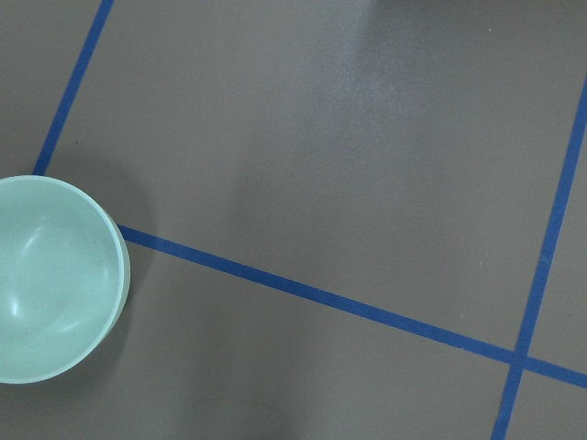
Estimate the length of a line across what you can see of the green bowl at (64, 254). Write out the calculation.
Real size ≈ 12.2 cm
Edge pixels: (65, 182), (65, 370)
Size in the image = 370 − 182 = 188 px
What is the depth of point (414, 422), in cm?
31.7
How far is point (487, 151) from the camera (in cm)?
33.6
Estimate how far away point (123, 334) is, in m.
0.327
